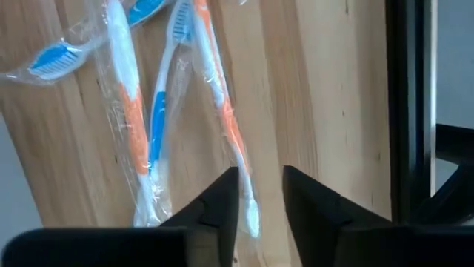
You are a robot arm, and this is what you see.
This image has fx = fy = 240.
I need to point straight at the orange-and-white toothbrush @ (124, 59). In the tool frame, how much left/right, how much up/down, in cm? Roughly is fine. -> Left: 8 cm, up: 5 cm.
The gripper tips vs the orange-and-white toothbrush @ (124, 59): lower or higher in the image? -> Lower.
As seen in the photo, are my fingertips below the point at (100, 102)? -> Yes.
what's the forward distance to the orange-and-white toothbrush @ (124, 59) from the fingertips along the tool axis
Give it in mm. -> 60 mm.
